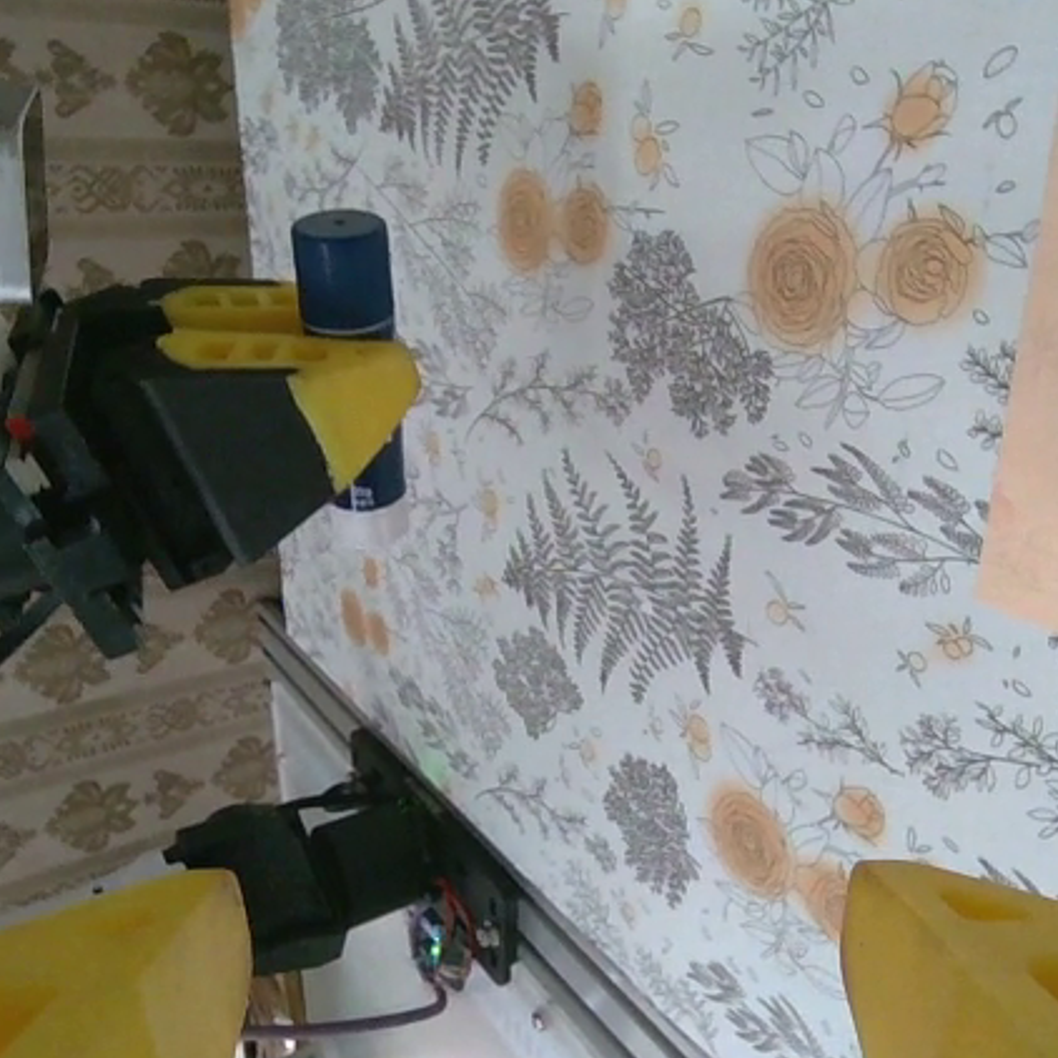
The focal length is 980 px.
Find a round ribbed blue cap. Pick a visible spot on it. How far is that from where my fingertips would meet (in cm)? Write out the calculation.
Where the fingertips would meet: pixel (546, 911), depth: about 9.3 cm
Round ribbed blue cap: pixel (339, 244), depth: about 24.5 cm
Forward = object depth - fingertip depth = 24.5 - 9.3 = 15.2 cm
Right of the fingertips: about -5.0 cm
Down from the fingertips: about -10.9 cm
Total distance = sqrt(forward^2 + right^2 + down^2) = sqrt(15.2^2 + (-5.0)^2 + (-10.9)^2) = 19.4 cm
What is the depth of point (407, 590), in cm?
56.3
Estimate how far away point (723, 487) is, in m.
0.324
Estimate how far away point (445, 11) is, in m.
0.413
